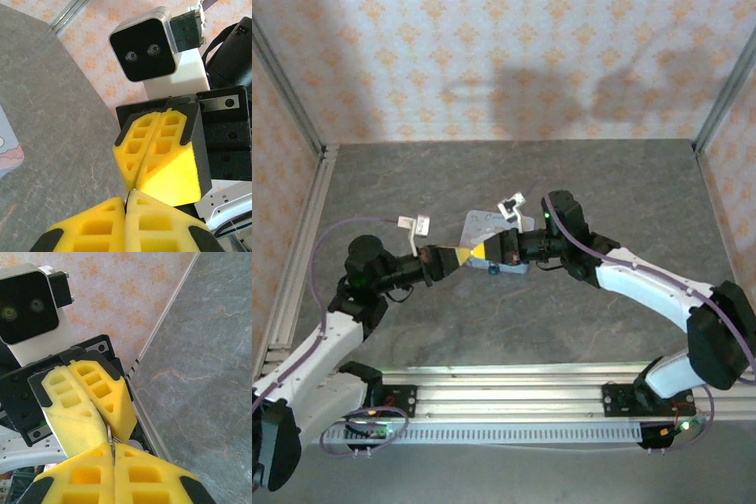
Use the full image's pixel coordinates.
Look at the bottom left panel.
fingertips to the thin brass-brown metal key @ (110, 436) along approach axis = 0.3 inches
